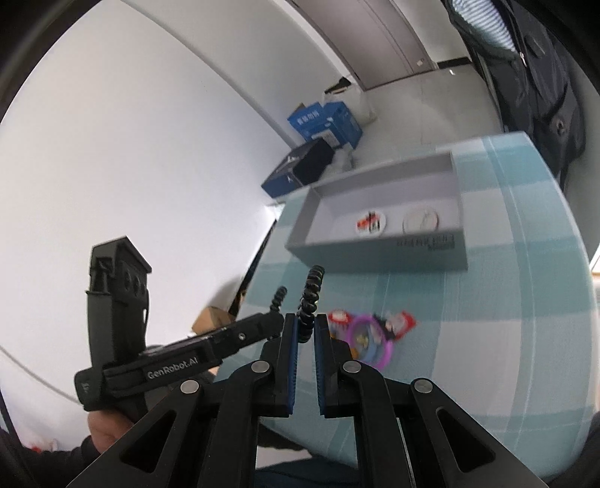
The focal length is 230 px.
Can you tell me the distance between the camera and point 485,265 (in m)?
0.162

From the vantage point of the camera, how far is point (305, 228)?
0.916 feet

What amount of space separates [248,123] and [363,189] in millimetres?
1132

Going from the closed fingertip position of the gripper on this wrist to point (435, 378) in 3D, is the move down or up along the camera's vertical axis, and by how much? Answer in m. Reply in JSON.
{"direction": "down", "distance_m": 0.057}

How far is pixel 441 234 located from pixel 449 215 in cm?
8.5

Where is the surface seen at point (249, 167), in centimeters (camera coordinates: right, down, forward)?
(-30.0, -48.8, 111.6)

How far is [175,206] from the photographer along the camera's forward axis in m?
0.870

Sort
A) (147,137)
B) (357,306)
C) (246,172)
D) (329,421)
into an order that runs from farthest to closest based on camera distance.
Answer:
1. (246,172)
2. (147,137)
3. (357,306)
4. (329,421)

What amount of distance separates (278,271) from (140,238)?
77.5 centimetres

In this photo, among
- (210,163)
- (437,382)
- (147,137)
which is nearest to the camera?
(437,382)

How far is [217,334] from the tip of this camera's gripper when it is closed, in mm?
60

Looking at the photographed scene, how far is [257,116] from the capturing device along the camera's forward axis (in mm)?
1124

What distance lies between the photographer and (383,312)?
0.688ft

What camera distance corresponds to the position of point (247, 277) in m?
1.116

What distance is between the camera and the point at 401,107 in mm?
1278

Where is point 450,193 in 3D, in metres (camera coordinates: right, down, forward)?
(0.157, -0.074, 0.210)

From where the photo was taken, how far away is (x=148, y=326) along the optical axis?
30.97 inches

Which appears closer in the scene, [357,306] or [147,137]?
[357,306]

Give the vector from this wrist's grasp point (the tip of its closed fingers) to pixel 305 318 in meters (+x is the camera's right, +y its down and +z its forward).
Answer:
(-0.002, -0.007, -0.012)

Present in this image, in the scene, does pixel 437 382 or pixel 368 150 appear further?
pixel 368 150

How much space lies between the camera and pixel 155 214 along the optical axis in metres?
0.810

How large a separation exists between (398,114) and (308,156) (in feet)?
2.645

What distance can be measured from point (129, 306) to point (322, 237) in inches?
9.33

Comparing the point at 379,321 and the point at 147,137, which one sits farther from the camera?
the point at 147,137

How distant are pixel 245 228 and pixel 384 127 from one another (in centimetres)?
106.5

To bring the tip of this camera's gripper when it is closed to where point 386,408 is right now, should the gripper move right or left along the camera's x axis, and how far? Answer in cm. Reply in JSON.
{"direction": "right", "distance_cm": 2.1}

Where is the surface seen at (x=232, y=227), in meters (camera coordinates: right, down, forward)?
(-0.359, -0.161, 1.074)
